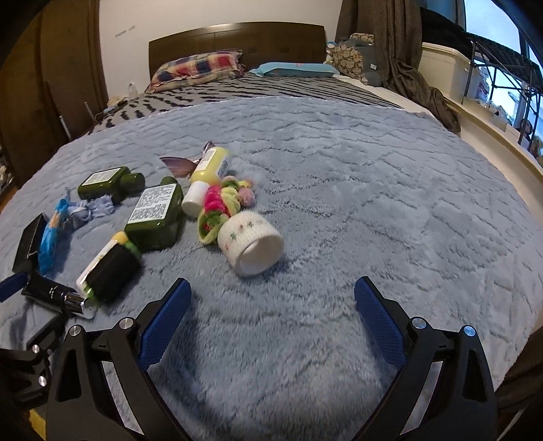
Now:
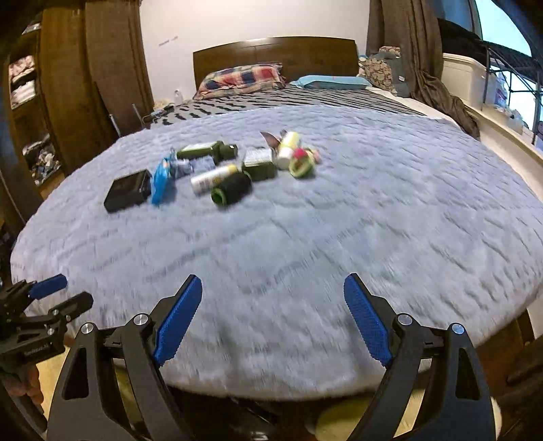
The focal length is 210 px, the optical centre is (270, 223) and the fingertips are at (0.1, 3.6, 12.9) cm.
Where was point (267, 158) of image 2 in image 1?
[160, 211]
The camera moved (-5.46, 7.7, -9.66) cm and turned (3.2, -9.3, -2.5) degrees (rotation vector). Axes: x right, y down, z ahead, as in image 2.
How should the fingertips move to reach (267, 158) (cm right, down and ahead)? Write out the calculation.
Match in image 1: (160, 211)
Lens distortion: too large to triangulate
Estimated depth ~ 25.5 cm
Right of the camera ~ -0.4 cm
Down from the camera ~ -8.2 cm
From the fingertips = (right, down, depth) - fingertips = (-0.4, -8.2, 25.5) - (0.1, 3.6, 12.9) = (-0.5, -11.8, 12.6) cm
Between the fingers? no
